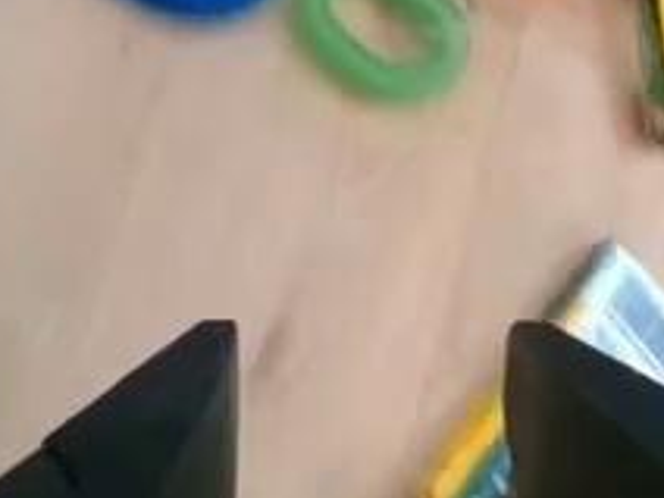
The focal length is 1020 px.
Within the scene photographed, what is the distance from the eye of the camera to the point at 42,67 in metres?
0.234

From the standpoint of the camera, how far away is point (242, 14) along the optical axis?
0.263 meters

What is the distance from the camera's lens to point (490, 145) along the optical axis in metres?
0.292

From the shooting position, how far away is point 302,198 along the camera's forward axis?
10.22 inches

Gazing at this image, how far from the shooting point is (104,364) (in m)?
0.226

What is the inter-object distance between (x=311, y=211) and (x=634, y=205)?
0.362 ft

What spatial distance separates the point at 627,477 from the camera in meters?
0.079

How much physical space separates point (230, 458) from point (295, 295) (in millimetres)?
157

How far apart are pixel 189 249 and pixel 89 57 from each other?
5.2 centimetres

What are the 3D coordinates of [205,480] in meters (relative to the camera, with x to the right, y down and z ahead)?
(-0.010, 0.019, 0.083)

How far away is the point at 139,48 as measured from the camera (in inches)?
9.74

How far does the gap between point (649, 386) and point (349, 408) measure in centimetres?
16.5

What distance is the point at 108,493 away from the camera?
0.222ft

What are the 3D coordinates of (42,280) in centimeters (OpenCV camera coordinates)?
(-6.5, 0.7, 22.3)

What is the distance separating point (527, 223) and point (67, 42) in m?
0.137

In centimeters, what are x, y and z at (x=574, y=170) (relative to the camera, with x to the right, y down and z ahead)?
(7.2, -2.4, 30.5)

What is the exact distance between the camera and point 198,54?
10.04 inches

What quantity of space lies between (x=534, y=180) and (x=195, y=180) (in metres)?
0.104
